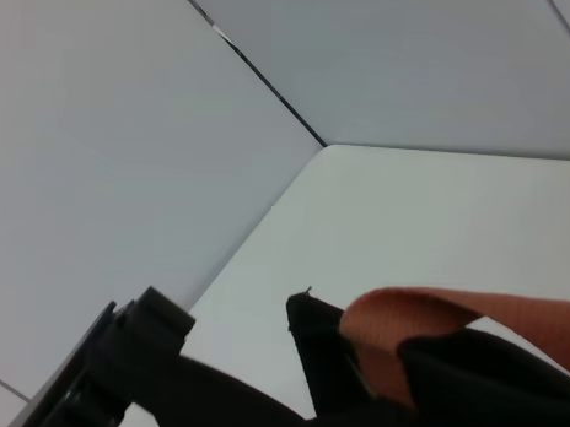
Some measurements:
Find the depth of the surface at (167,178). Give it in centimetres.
about 75.8cm
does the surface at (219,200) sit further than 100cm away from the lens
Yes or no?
no
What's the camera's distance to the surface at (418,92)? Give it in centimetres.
about 59.6cm
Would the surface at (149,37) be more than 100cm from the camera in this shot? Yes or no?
no
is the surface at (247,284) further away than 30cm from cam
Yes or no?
yes
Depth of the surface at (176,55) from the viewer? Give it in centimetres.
about 74.4cm
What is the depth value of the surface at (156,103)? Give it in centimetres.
about 74.1cm
